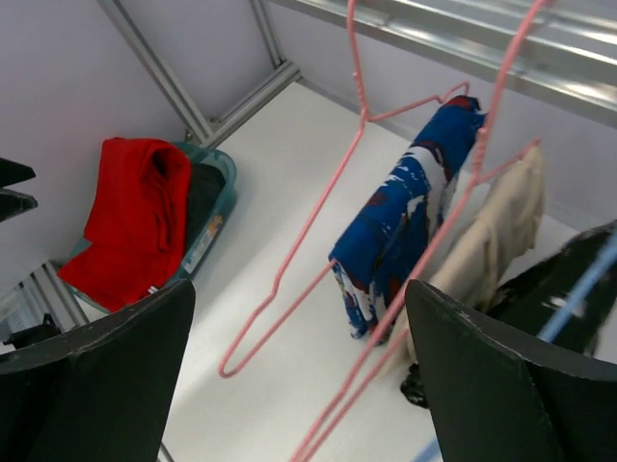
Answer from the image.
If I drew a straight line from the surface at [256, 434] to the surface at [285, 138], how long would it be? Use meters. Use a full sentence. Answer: From the surface at [256, 434] to the surface at [285, 138] it is 0.598 meters.
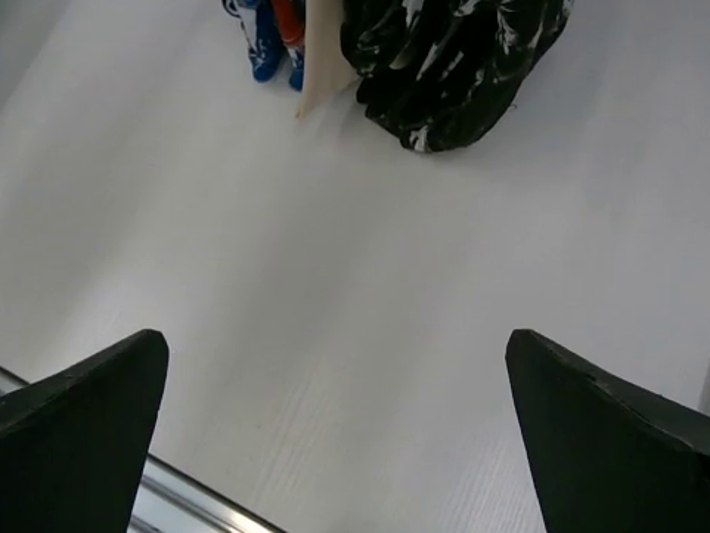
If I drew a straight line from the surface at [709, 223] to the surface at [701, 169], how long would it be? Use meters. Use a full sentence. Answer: From the surface at [709, 223] to the surface at [701, 169] it is 0.050 meters.
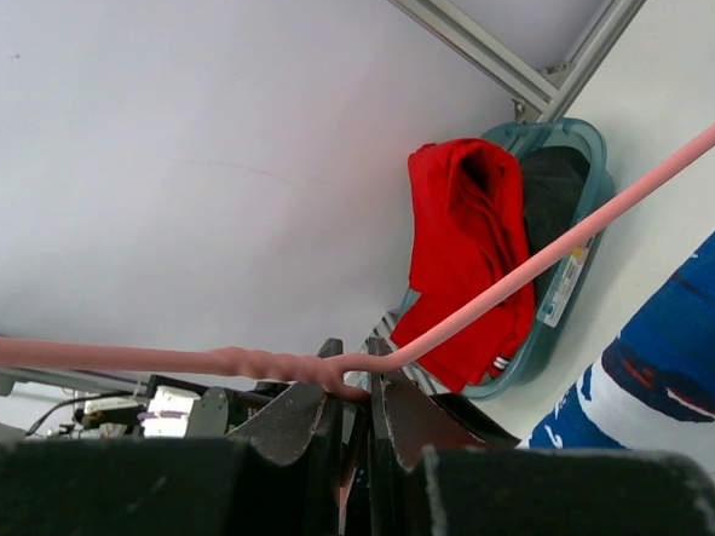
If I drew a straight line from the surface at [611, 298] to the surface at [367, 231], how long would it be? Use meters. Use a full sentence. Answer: From the surface at [611, 298] to the surface at [367, 231] it is 0.388 meters.
